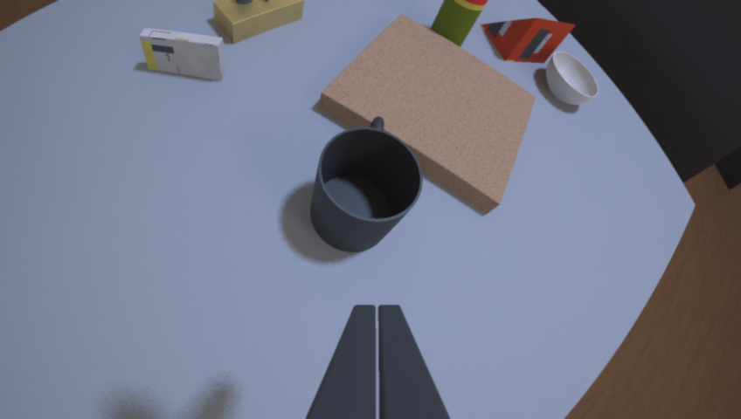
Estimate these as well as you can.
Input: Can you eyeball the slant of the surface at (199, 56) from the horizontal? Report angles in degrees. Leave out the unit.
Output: 90
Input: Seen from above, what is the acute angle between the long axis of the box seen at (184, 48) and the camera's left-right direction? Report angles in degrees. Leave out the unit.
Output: 7
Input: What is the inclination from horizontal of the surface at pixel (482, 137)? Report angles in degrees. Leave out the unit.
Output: 0
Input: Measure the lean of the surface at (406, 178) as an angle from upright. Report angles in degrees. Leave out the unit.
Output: 1
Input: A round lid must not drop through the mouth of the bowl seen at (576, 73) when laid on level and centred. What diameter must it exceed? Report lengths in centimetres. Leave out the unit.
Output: 9.2
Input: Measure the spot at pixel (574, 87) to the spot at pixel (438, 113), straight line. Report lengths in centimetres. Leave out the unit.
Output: 32.2
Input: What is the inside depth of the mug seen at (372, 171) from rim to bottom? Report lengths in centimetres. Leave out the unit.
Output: 7.8
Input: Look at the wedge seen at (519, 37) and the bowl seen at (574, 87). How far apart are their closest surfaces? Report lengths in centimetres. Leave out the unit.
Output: 1.5
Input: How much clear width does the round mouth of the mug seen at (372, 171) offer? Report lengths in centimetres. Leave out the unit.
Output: 7.9
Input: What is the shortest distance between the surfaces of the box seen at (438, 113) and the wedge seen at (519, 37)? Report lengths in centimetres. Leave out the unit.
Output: 7.8
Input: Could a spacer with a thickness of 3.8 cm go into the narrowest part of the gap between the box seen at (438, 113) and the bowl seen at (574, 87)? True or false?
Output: true
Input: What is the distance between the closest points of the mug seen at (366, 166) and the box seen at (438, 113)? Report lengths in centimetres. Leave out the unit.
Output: 1.7
